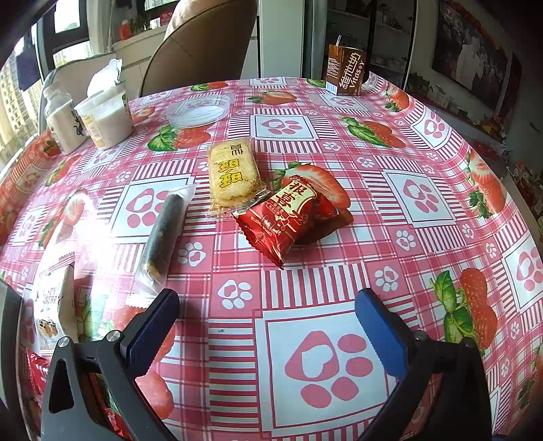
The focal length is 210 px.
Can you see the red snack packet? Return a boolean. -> true
